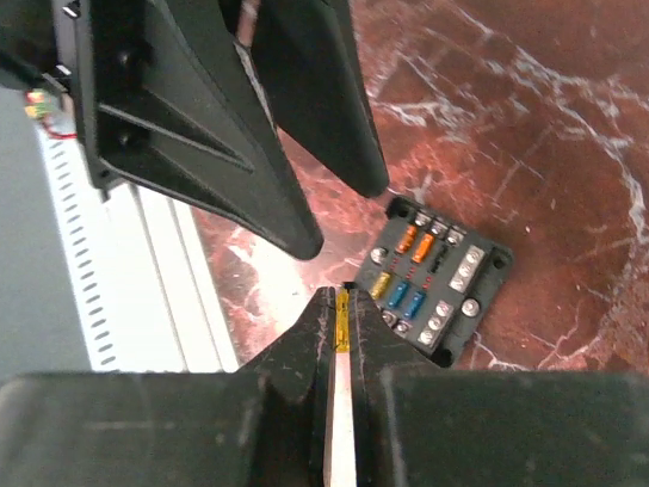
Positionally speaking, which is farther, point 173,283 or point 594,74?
point 173,283

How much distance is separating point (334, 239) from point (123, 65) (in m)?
0.227

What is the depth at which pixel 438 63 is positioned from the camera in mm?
344

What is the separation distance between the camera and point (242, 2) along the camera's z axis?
0.164 metres

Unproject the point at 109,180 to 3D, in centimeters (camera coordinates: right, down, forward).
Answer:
(-19.1, -5.6, 42.5)

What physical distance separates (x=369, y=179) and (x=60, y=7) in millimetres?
112

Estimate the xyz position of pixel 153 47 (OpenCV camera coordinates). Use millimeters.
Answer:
(-49, -56, 136)

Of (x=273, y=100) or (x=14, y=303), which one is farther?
(x=14, y=303)

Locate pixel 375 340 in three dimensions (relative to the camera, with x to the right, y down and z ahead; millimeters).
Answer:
(11, 20, 97)

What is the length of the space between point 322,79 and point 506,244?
19.5cm

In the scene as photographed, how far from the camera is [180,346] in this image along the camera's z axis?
378 millimetres

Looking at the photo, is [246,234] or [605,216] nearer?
[605,216]

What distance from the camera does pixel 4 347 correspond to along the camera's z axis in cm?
43.8

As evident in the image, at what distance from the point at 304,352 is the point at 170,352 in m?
0.318

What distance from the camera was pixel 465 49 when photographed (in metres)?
0.338

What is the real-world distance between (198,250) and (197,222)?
0.023 metres

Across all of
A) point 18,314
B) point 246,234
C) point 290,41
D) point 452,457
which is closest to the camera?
point 452,457

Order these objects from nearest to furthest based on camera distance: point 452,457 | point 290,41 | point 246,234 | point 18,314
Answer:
point 452,457
point 290,41
point 246,234
point 18,314

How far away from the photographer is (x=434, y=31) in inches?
13.72

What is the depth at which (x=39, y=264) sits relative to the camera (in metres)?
0.439

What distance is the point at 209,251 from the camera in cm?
38.4

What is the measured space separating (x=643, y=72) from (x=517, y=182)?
0.108m

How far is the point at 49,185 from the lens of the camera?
1.477 feet
